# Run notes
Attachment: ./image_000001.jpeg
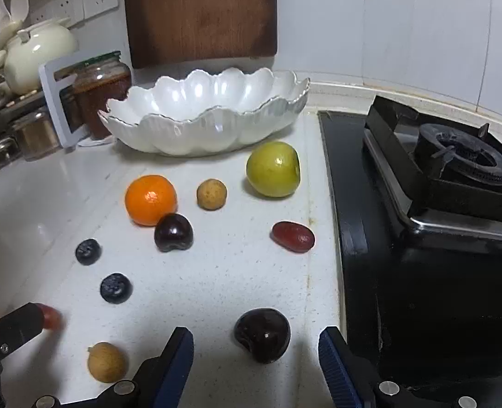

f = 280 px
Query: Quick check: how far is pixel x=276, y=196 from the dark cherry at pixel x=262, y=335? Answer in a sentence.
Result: The Euclidean distance from pixel x=276, y=196 to the dark cherry at pixel x=262, y=335 measures 13.8 centimeters.
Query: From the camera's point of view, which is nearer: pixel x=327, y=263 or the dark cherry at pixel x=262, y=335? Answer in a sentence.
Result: Between the dark cherry at pixel x=262, y=335 and pixel x=327, y=263, the nearer to the camera turns out to be the dark cherry at pixel x=262, y=335.
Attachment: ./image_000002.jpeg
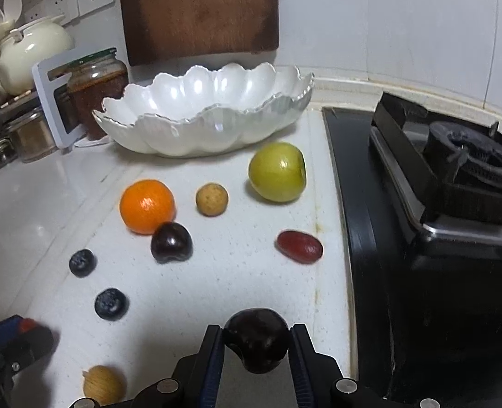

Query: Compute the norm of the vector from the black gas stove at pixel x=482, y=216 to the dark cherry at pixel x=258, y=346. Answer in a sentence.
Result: The distance separating the black gas stove at pixel x=482, y=216 and the dark cherry at pixel x=258, y=346 is roughly 19.3 centimeters.
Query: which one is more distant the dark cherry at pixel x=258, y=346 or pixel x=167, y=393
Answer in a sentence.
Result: Between the dark cherry at pixel x=258, y=346 and pixel x=167, y=393, the greater distance from the camera belongs to the dark cherry at pixel x=258, y=346.
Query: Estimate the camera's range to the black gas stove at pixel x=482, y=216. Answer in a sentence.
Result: Relative to the camera, the black gas stove at pixel x=482, y=216 sits at a depth of 16.5 centimeters.
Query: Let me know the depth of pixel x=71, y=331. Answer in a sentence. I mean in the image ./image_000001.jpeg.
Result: The z-distance from the camera to pixel x=71, y=331 is 14.9 centimeters.
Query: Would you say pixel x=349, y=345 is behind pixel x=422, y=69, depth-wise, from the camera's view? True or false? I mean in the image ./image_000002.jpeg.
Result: false
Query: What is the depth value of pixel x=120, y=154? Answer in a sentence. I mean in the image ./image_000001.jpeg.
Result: The camera's distance to pixel x=120, y=154 comes out to 37.3 centimeters.
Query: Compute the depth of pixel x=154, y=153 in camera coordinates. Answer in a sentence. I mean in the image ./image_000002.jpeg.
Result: The z-distance from the camera to pixel x=154, y=153 is 31.5 centimeters.
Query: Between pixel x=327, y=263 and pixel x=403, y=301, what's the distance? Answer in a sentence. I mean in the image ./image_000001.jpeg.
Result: In the real scene, pixel x=327, y=263 and pixel x=403, y=301 are separated by 5.9 centimeters, point to point.
